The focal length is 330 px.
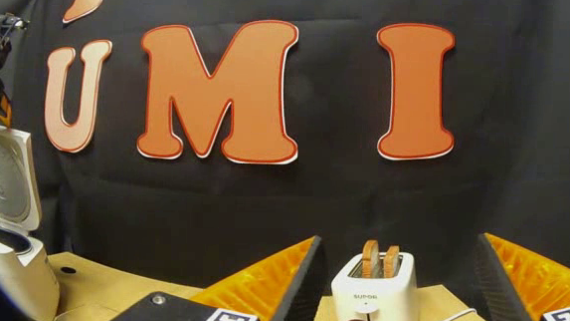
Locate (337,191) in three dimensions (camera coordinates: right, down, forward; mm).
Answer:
(103, 72, 636)

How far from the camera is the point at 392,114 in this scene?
598 millimetres

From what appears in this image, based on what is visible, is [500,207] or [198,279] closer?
[500,207]

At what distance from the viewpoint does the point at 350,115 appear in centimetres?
61.2

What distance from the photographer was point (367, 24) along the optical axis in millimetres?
592

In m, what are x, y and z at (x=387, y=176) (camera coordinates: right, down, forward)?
(0.203, 0.040, 0.619)

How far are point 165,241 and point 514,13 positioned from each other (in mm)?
1058

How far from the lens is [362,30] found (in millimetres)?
593

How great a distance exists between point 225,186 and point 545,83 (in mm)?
750

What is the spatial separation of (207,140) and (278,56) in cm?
24.1

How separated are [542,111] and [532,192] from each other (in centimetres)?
21.1

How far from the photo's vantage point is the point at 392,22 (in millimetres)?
585

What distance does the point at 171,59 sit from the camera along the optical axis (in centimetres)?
64.9

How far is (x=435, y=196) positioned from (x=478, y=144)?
0.530ft

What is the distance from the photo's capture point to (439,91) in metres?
0.579

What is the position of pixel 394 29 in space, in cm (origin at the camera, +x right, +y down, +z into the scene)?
(21.7, -30.7, 57.9)

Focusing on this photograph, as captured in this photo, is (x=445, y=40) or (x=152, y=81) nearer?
(x=445, y=40)

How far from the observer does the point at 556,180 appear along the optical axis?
476 mm

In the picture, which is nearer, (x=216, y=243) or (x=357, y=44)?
(x=357, y=44)

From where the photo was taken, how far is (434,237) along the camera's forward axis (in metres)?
0.630

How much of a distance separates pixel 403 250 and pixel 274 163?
0.345 meters
